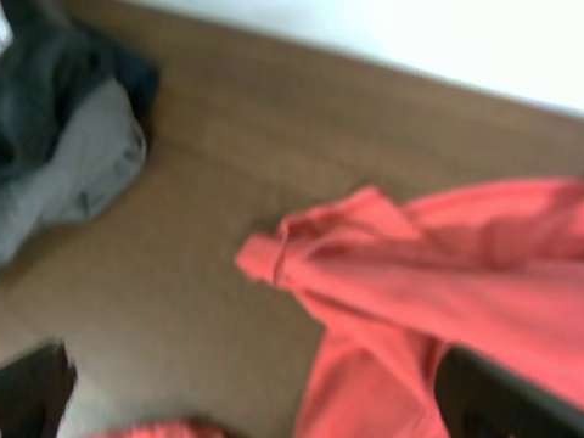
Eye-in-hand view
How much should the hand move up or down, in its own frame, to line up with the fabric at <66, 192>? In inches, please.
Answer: down 2.4 inches
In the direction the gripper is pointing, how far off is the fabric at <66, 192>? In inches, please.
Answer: 10.8 inches
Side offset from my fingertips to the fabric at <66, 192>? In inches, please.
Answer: left 7.0 inches
